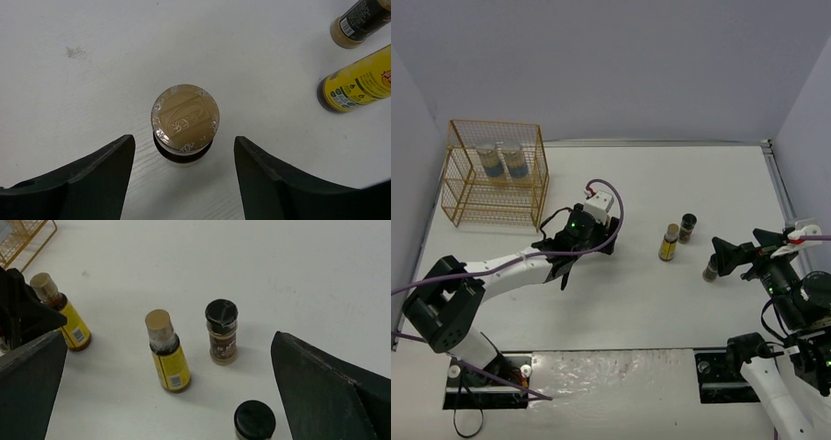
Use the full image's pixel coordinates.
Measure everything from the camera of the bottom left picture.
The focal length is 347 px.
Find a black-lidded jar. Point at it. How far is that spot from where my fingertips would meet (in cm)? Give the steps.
Where the fingertips would meet: at (166, 338), depth: about 14.9 cm
Black-lidded jar: at (254, 431), depth: about 33.3 cm
Ahead = object depth - fingertip depth = 33.3 - 14.9 = 18.4 cm
Right of the fingertips: about 8.6 cm
Down from the fingertips: about 11.7 cm
Total distance = sqrt(ahead^2 + right^2 + down^2) = sqrt(18.4^2 + 8.6^2 + 11.7^2) = 23.4 cm
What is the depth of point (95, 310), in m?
0.60
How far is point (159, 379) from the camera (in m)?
0.47
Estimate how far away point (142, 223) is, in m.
0.73
